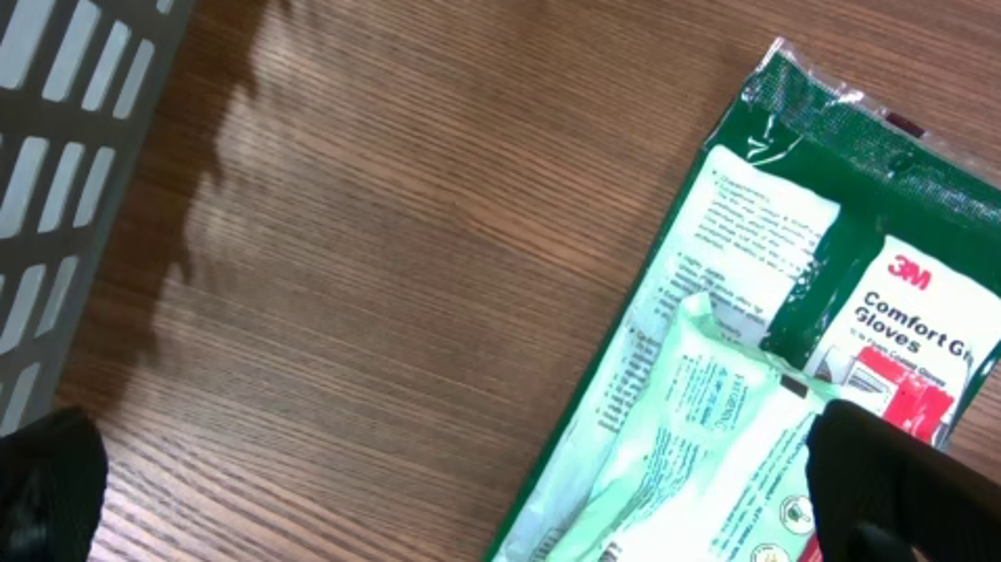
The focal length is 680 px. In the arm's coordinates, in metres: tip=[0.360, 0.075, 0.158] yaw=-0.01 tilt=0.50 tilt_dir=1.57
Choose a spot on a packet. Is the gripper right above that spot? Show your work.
Packet: at (857, 247)
Spot straight below the gripper: (456, 308)
Offset right in the picture ~ 0.151 m
Offset up in the picture ~ 0.025 m
Picture right, in the arm's axes = (cos(yaw), sin(yaw)) = (cos(-0.01), sin(-0.01)) = (1.000, -0.010)
Picture up, in the arm's axes = (-sin(yaw), cos(yaw)) = (0.010, 1.000)
Move = offset right * picture right + offset up * picture up = 0.151 * (1.000, -0.010) + 0.025 * (0.010, 1.000) = (0.151, 0.023) m
Target = tip + move = (0.360, 0.075) + (0.151, 0.023) = (0.511, 0.098) m
Length of the move = sqrt(0.151**2 + 0.023**2) = 0.153 m
Lined up (within 0.02 m)? 0.153 >= 0.02, so no
